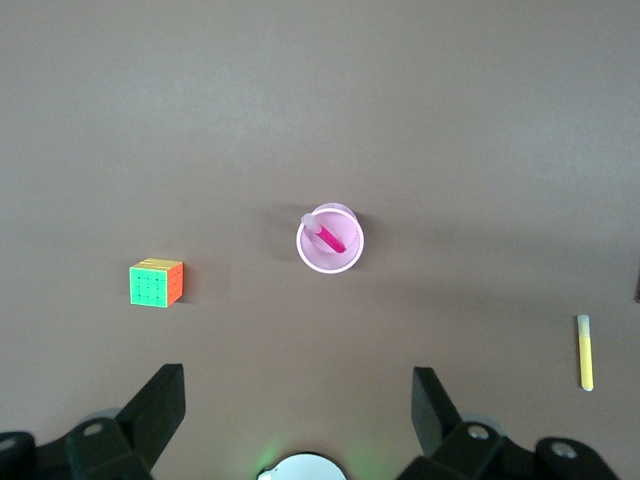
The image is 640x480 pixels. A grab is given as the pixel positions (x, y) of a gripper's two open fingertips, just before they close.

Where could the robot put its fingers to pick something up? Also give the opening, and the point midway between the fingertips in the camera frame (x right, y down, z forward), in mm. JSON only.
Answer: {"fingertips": [[159, 254], [161, 308]], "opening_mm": 90, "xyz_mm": [-260, 60, 620]}

